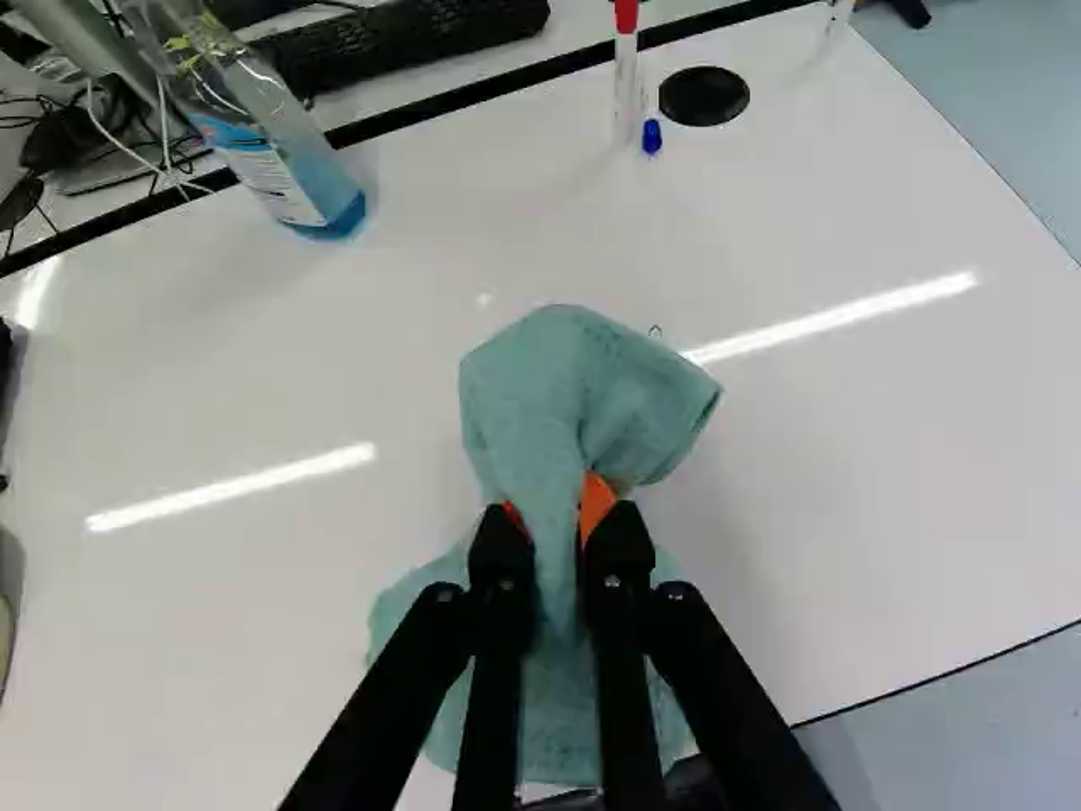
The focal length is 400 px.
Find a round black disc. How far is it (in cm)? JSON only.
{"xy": [700, 97], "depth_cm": 39.5}
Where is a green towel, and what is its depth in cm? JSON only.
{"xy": [568, 392], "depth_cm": 14.2}
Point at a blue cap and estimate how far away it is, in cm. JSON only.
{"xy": [651, 130], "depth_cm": 37.1}
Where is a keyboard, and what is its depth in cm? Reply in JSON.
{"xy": [396, 34], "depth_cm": 44.0}
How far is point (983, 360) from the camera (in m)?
0.278
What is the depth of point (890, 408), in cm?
27.5
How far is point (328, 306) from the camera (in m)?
0.364
